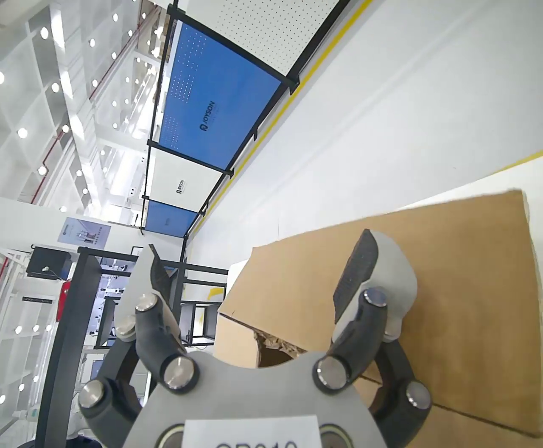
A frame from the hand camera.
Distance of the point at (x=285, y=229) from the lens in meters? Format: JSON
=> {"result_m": 1.56}
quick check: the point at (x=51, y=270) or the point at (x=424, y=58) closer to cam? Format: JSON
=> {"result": "point at (x=424, y=58)"}
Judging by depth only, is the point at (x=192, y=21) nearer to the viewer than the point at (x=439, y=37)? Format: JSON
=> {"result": false}
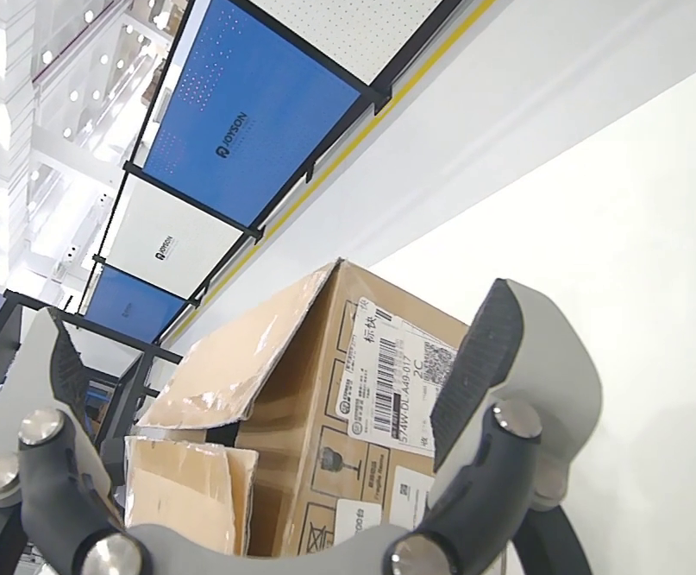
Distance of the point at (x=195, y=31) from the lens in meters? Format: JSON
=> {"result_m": 2.00}
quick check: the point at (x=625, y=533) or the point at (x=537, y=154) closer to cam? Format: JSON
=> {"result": "point at (x=625, y=533)"}
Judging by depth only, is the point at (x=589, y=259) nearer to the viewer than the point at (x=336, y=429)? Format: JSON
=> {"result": false}
